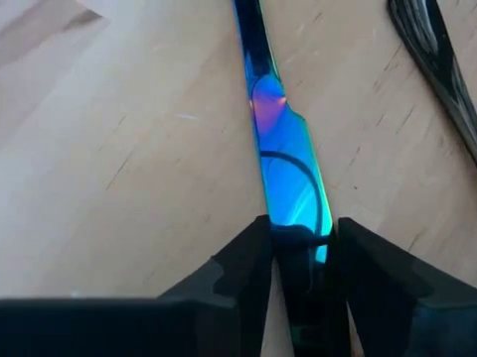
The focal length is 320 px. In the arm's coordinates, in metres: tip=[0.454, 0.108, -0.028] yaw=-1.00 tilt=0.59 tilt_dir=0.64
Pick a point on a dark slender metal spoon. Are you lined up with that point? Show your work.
Dark slender metal spoon: pixel (466, 110)
Going straight down, the gripper lands at: (306, 232)
Offset right in the image ≈ 0.047 m
Offset up in the image ≈ 0.035 m
Image right, in the arm's axes = (cos(yaw), sin(yaw)) = (cos(-1.00), sin(-1.00)) = (0.540, -0.841)
Image up, in the arm's axes = (-sin(yaw), cos(yaw)) = (0.841, 0.540)
Move = offset right * image right + offset up * image up = 0.047 * (0.540, -0.841) + 0.035 * (0.841, 0.540) = (0.055, -0.021) m
Target = tip + move = (0.454, 0.108) + (0.055, -0.021) = (0.509, 0.087) m
Distance to move = sqrt(0.055^2 + (-0.021)^2) = 0.059 m
Lined up (within 0.02 m)? 0.059 >= 0.02, so no
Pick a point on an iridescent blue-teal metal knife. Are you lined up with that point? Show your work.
Iridescent blue-teal metal knife: pixel (282, 169)
Going straight down, the gripper lands at: (306, 232)
Offset right in the image ≈ -0.008 m
Offset up in the image ≈ 0.017 m
Image right, in the arm's axes = (cos(yaw), sin(yaw)) = (cos(-1.00), sin(-1.00)) = (0.540, -0.841)
Image up, in the arm's axes = (-sin(yaw), cos(yaw)) = (0.841, 0.540)
Move = offset right * image right + offset up * image up = -0.008 * (0.540, -0.841) + 0.017 * (0.841, 0.540) = (0.010, 0.016) m
Target = tip + move = (0.454, 0.108) + (0.010, 0.016) = (0.464, 0.124) m
Distance to move = sqrt(0.010^2 + 0.016^2) = 0.019 m
Lined up (within 0.02 m)? 0.019 < 0.02, so yes
